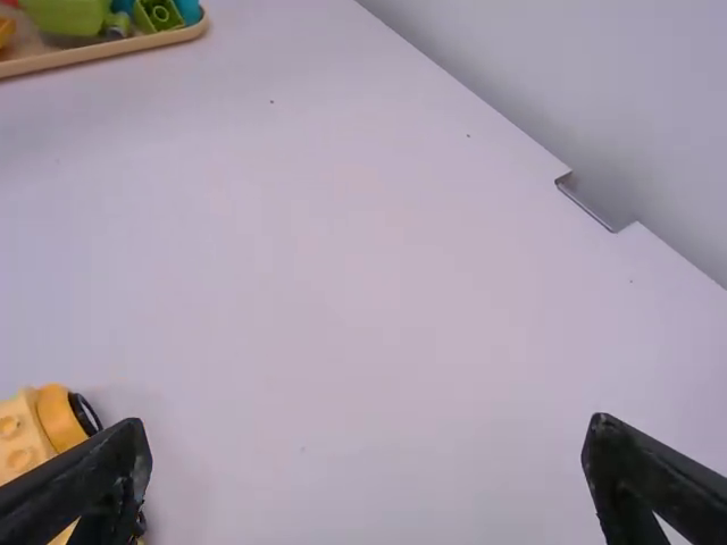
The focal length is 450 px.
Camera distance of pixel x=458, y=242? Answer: Approx. 317 millimetres.
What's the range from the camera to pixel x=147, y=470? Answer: Approx. 95 millimetres.
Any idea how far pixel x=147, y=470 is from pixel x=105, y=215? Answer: Approx. 256 millimetres.
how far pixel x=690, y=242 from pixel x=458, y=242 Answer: Approx. 193 millimetres.
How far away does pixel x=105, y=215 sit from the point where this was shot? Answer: Approx. 299 millimetres.
